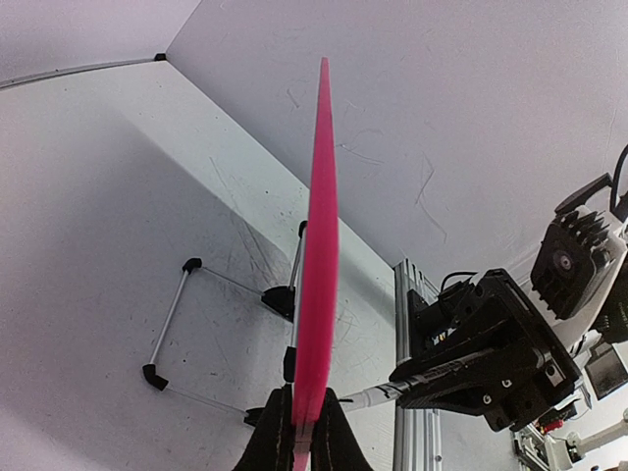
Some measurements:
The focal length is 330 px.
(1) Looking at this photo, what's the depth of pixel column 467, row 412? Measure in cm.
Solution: 17.6 cm
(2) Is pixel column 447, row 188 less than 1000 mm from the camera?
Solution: Yep
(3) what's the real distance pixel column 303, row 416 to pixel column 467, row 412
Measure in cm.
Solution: 16.6 cm
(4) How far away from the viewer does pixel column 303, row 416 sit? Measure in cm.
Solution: 7.1 cm
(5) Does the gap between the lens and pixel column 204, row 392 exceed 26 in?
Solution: Nope
